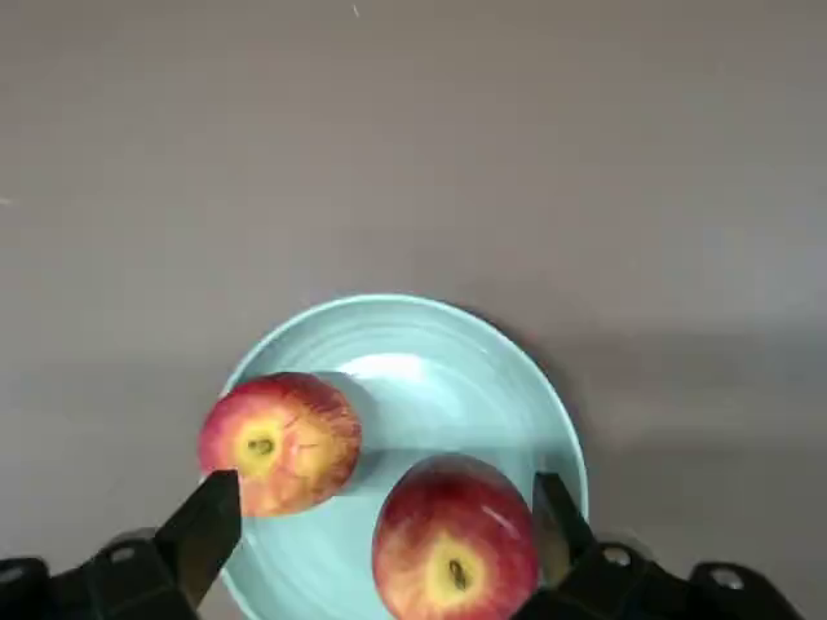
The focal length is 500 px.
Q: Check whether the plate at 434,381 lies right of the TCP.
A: Yep.
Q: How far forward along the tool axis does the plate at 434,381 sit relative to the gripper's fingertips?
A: 4.5 in ahead.
